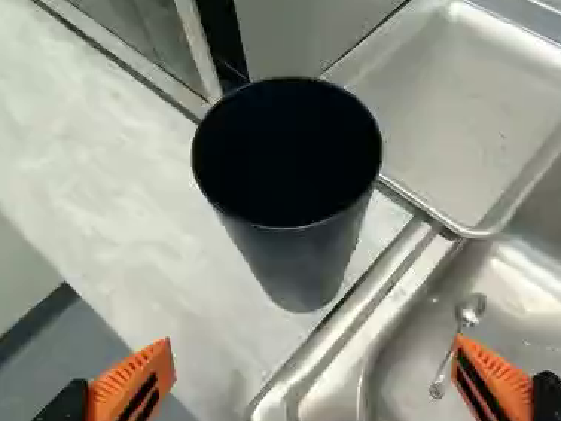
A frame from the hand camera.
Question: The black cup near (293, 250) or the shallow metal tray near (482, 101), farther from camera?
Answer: The shallow metal tray

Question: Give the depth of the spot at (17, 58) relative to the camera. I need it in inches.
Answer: 18.8 inches

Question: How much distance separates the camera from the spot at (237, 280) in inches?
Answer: 12.4 inches

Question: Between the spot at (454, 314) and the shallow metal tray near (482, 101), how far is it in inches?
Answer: 11.0 inches

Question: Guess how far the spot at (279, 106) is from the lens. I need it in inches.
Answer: 7.8 inches

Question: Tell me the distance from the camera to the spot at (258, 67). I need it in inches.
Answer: 12.0 inches

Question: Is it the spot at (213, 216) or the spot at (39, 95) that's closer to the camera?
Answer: The spot at (213, 216)

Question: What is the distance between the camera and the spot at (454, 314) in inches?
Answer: 18.6 inches

